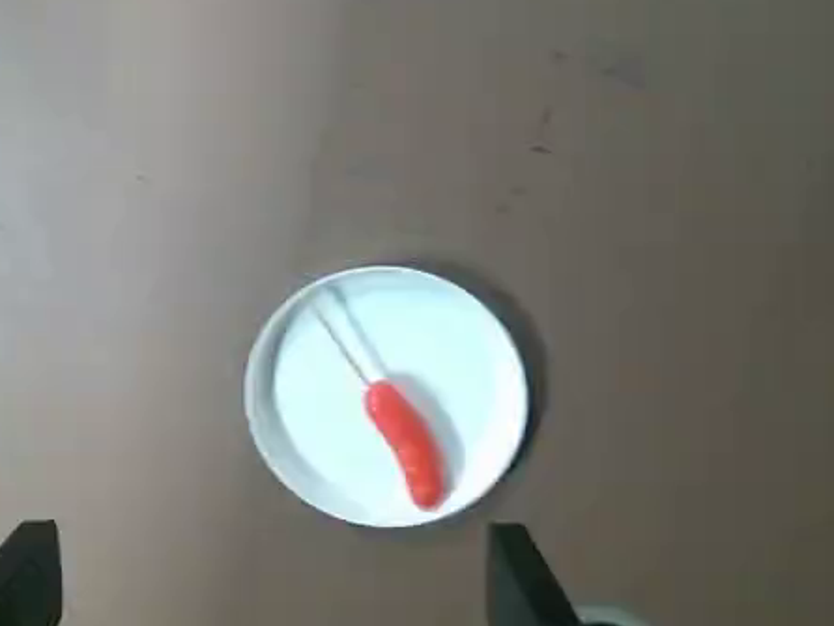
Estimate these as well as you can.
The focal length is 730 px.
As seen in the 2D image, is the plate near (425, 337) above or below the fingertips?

Above

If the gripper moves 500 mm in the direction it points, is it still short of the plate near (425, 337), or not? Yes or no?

No

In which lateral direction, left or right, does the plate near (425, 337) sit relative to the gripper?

Right

